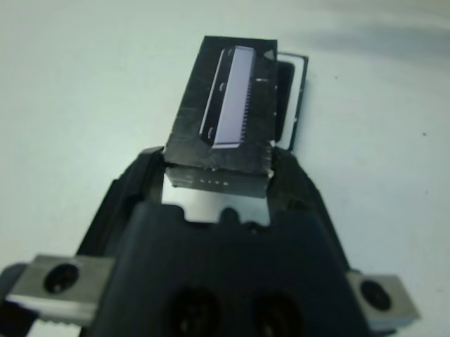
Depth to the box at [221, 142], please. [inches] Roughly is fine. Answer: about 4 in
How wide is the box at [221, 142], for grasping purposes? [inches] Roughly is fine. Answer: about 2 in
